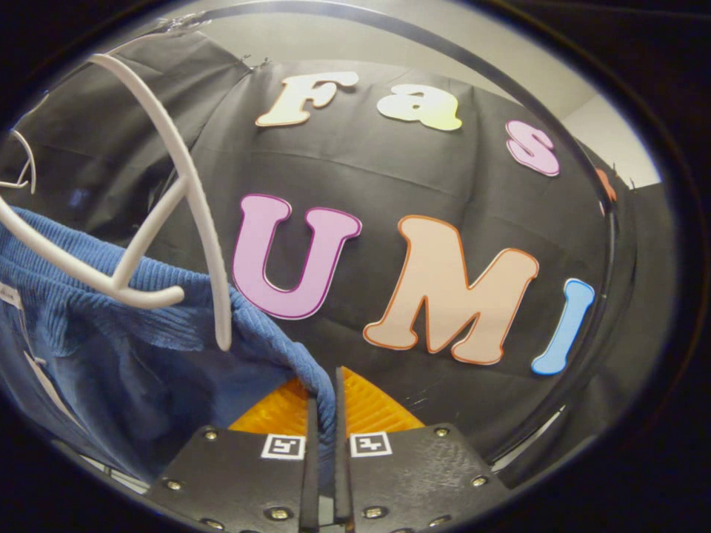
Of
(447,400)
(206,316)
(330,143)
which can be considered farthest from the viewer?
(330,143)

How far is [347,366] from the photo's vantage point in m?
0.447

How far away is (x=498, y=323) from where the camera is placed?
436 mm

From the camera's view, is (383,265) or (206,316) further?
(383,265)

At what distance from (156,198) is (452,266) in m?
0.835

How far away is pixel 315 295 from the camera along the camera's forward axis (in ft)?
1.506

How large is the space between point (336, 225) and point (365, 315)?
207 mm

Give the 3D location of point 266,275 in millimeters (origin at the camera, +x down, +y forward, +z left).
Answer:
(22, 476, 189)

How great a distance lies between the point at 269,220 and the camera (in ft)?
1.583

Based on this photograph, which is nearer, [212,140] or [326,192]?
[326,192]

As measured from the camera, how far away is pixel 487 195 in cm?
46.0

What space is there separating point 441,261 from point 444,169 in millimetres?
248

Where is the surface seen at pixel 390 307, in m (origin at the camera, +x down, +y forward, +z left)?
(0.088, 0.441, -0.068)

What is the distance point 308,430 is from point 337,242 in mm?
406

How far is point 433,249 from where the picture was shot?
43.1cm

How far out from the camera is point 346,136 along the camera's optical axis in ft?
1.661

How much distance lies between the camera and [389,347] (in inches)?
17.47
